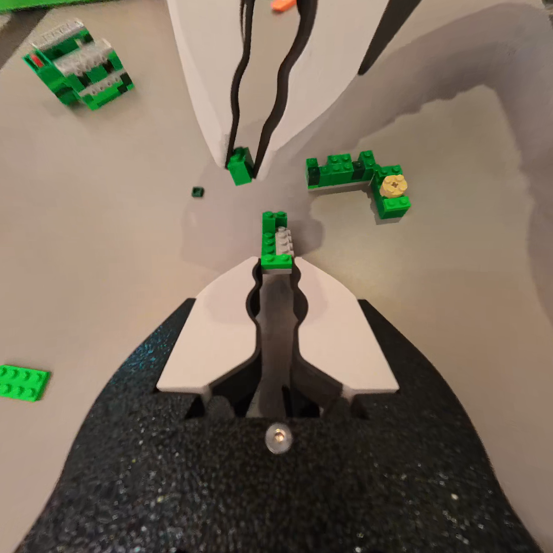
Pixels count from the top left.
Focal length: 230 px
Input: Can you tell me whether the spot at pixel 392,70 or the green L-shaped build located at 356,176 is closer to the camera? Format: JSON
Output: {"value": "green L-shaped build located at 356,176"}
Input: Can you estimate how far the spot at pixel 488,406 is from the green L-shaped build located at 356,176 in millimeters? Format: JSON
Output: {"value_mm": 160}
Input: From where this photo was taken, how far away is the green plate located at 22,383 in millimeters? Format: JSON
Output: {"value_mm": 138}
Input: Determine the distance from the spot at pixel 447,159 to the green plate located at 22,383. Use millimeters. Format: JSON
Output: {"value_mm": 328}
